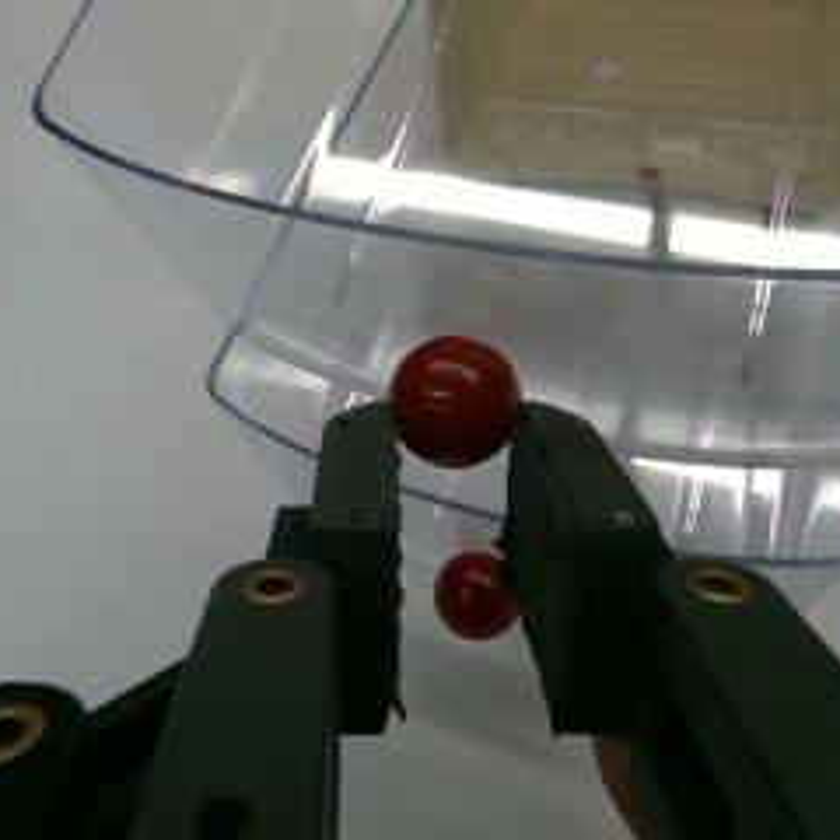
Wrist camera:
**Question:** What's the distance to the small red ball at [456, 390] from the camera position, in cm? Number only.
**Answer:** 10.9

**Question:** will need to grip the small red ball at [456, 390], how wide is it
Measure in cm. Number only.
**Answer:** 1.9

